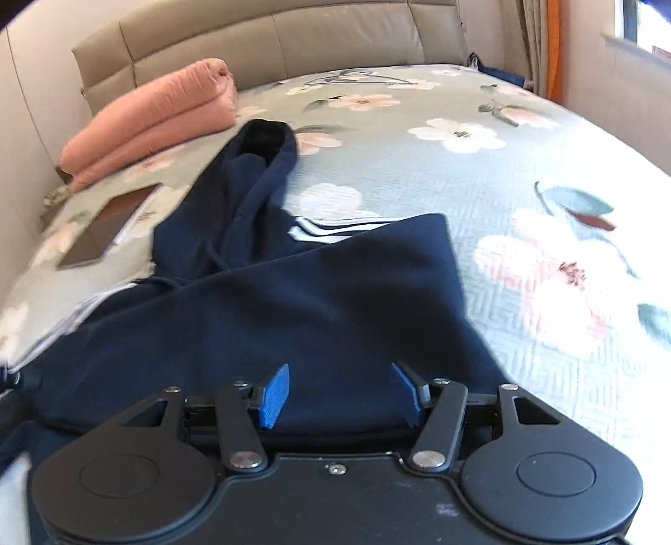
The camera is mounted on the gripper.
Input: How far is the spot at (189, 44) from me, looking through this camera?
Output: The depth is 86.4 centimetres.
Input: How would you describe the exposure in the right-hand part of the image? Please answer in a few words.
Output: Very bright, partly overexposed.
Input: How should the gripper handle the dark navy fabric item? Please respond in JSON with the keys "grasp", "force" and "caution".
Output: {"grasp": "pinch an edge of the fabric between the fingertips", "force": "gentle but firm enough to prevent slipping", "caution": "move slowly to avoid creating wrinkles or dragging the bed covering"}
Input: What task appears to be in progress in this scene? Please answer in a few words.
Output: Folding a garment.
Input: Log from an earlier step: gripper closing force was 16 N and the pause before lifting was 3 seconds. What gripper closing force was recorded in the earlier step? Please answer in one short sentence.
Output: The recorded gripper closing force was 16 N.
